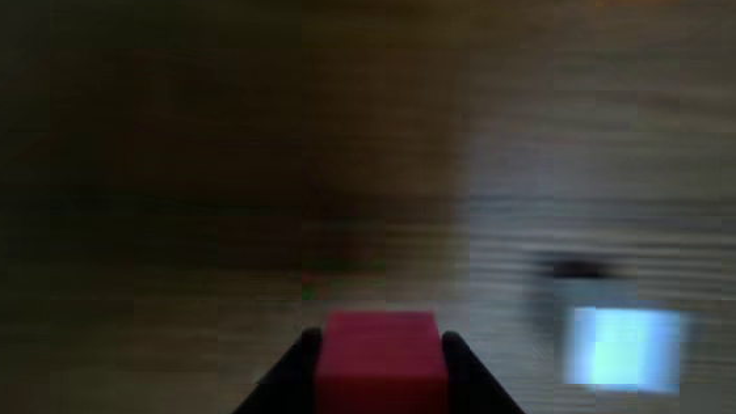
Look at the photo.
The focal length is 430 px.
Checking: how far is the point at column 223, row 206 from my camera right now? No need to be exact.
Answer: 15 centimeters.
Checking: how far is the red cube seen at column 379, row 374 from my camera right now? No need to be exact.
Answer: 8 centimeters.
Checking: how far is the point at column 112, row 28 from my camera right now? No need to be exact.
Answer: 14 centimeters.
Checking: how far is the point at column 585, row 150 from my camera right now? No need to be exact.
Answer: 14 centimeters.
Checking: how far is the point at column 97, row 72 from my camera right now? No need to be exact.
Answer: 14 centimeters.
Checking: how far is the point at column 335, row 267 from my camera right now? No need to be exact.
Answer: 15 centimeters.
